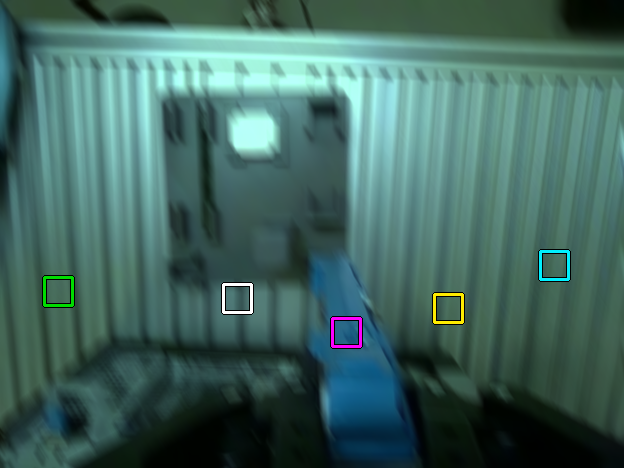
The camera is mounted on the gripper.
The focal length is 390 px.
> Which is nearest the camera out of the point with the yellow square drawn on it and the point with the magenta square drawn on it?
Going with the point with the magenta square drawn on it.
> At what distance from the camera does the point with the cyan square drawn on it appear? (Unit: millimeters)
I'd say 458 millimeters.
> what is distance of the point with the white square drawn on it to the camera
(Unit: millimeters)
It's 453 millimeters away.
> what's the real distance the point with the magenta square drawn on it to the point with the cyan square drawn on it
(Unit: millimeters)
The distance is about 422 millimeters.
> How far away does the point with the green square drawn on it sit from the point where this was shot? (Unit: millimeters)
About 446 millimeters.
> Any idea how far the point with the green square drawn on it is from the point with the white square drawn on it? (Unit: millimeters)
Straight line: 208 millimeters.
